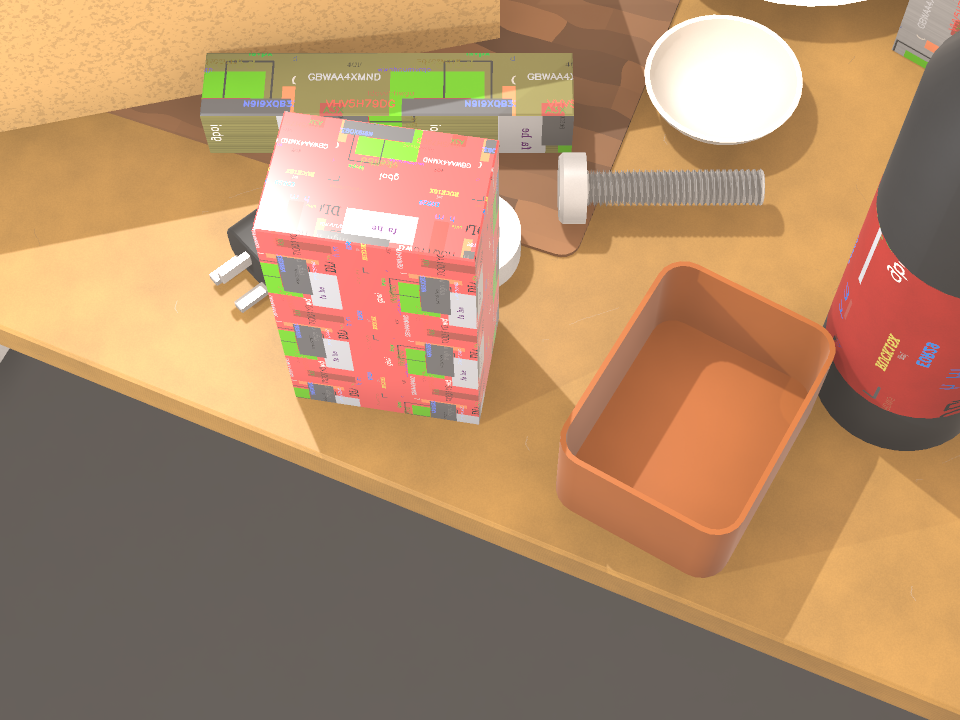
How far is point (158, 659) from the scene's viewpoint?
5.530 ft

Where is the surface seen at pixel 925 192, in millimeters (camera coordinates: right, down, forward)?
(176, -66, 618)

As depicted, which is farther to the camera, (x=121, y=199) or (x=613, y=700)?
(x=613, y=700)

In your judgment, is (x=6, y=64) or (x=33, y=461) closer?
(x=6, y=64)

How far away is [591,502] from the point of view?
754mm

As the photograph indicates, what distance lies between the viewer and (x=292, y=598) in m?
1.715

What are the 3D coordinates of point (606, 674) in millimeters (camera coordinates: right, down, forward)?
(135, 336, 1673)

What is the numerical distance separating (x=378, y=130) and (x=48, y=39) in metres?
0.241

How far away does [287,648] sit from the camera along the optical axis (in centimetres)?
169.0

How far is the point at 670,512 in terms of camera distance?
0.714m

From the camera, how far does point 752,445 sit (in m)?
0.790

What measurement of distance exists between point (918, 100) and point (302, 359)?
0.318 metres

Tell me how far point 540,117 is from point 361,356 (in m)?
0.180

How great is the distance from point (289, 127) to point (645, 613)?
1.119m

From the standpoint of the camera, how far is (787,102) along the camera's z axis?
2.840 feet

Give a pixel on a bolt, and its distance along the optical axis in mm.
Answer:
(650, 187), 832 mm

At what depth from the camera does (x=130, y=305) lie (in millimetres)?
833

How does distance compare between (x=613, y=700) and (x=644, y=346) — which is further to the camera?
(x=613, y=700)
